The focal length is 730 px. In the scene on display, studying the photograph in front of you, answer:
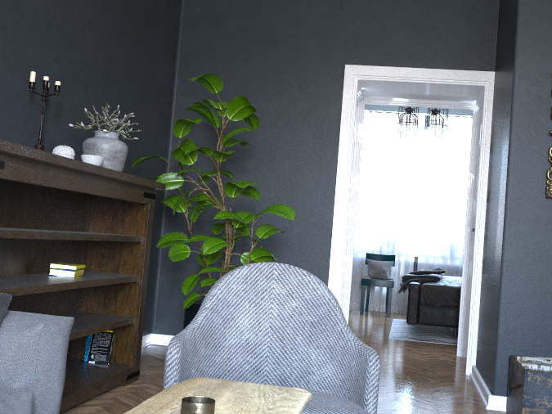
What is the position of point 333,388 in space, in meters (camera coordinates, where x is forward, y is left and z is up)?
(2.36, -0.19, -0.59)

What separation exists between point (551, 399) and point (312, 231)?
7.93ft

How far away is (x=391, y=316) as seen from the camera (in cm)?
945

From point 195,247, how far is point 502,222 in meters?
2.47

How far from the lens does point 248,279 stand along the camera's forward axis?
2466mm

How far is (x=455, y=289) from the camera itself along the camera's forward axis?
7.16 meters

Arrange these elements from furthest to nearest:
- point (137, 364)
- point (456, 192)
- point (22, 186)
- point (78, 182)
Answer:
point (456, 192) > point (137, 364) > point (22, 186) > point (78, 182)

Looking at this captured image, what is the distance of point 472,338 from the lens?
5.29 metres

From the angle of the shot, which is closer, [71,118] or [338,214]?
[71,118]

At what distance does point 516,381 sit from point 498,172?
146cm

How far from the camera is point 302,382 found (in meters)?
2.42

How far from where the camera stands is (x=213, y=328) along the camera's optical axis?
93.0 inches

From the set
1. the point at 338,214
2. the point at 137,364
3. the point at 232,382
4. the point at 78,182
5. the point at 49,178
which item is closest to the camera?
the point at 232,382

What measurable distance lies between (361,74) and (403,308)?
504 cm

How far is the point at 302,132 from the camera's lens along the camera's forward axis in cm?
565

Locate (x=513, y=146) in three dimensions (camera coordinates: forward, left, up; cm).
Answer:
(426, -142, 36)

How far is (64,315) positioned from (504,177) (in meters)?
2.71

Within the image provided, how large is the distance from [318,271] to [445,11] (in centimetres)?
222

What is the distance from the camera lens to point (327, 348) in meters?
2.39

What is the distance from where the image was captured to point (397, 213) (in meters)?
9.97

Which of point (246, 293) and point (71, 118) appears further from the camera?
point (71, 118)

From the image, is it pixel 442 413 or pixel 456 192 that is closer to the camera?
pixel 442 413

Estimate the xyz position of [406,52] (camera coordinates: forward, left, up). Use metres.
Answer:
(5.54, -1.00, 1.19)
